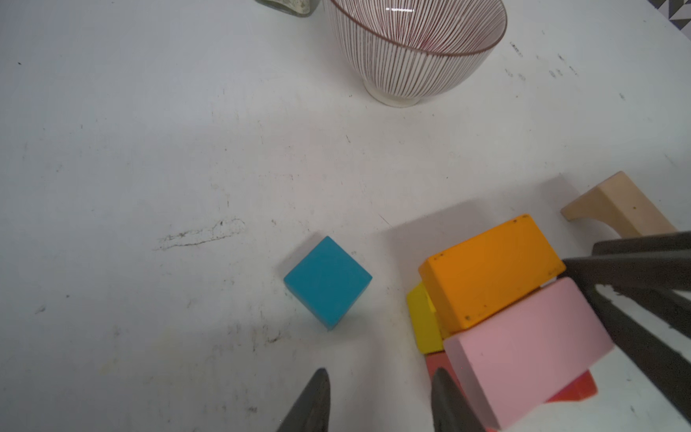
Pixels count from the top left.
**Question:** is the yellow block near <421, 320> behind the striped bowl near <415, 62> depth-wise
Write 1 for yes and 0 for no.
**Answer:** 0

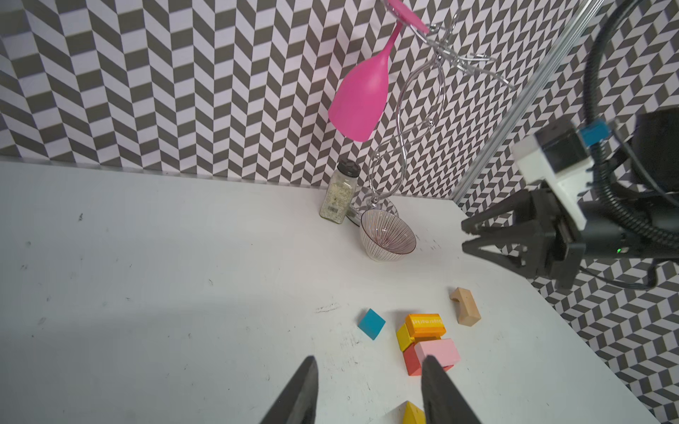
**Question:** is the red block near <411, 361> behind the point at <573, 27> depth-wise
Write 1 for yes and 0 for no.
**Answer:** 0

